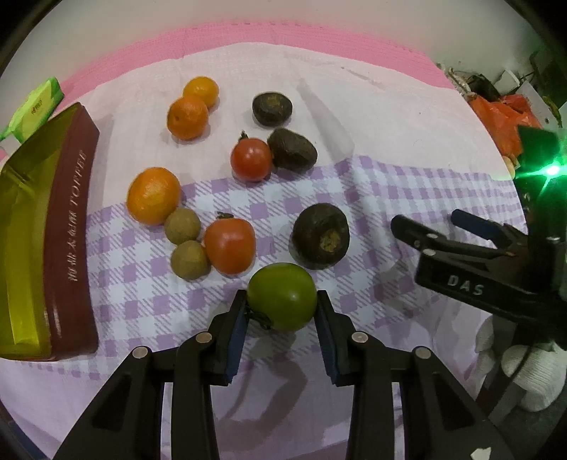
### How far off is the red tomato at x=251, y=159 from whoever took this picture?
About 13.8cm.

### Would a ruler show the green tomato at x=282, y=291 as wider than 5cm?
No.

